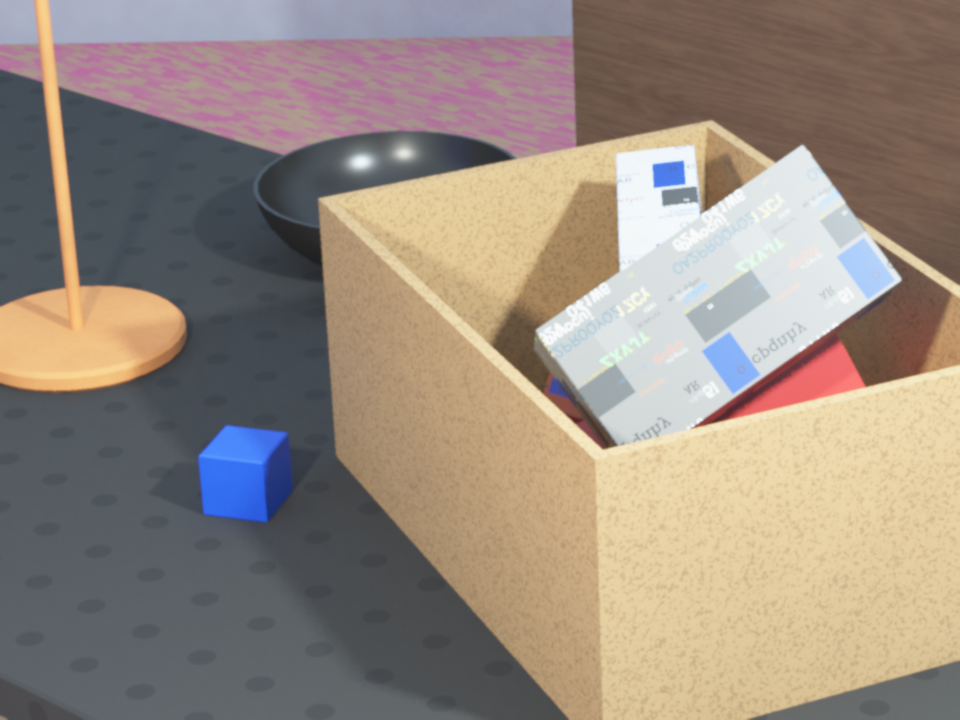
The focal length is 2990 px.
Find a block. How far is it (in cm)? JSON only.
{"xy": [246, 474], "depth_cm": 174.8}
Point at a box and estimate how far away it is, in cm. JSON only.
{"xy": [717, 307], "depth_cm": 155.6}
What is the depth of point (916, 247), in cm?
263.5
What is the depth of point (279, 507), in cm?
177.6
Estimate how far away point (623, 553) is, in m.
1.472
